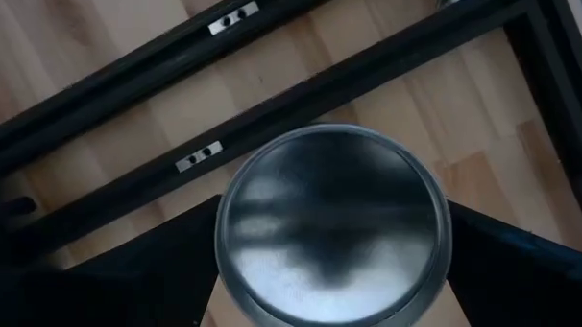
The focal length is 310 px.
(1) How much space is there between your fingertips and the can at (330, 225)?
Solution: roughly 0.022 m
